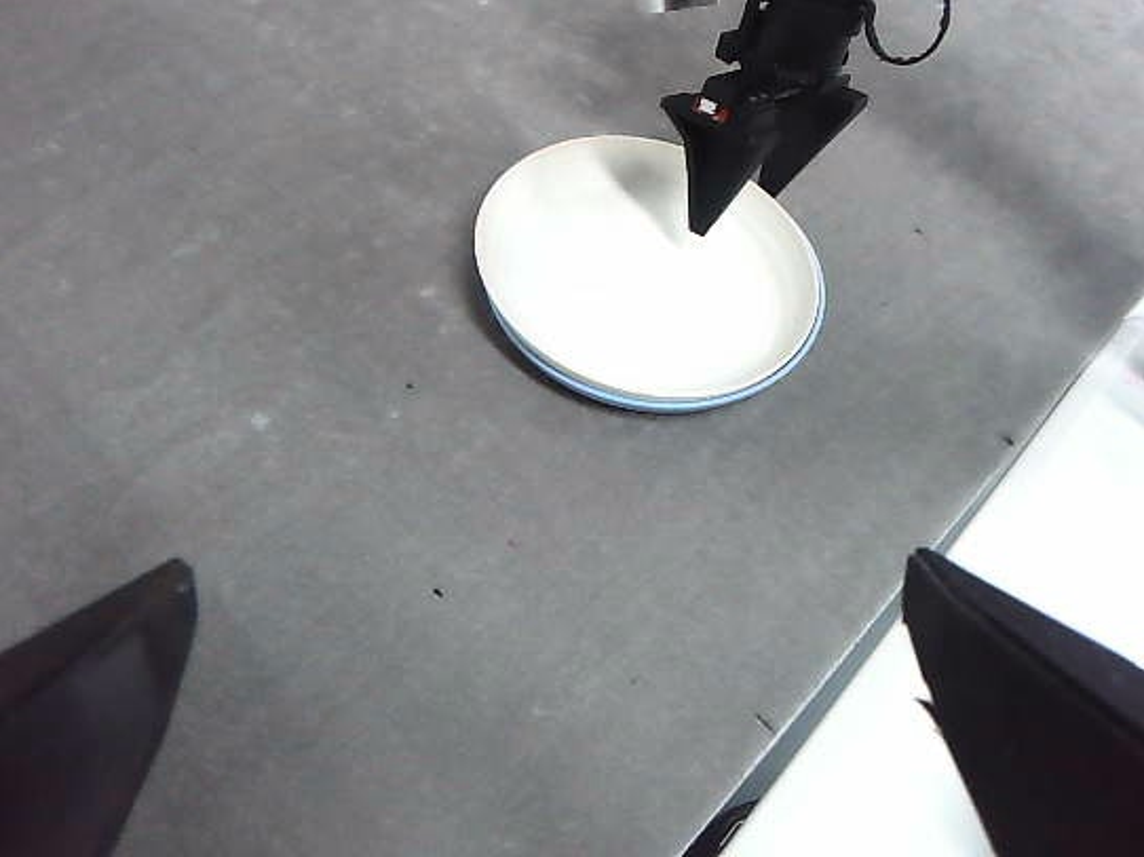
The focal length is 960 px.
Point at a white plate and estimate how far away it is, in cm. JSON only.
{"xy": [644, 313], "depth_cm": 55.3}
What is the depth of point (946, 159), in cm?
67.3
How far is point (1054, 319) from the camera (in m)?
0.588
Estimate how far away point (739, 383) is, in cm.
51.9
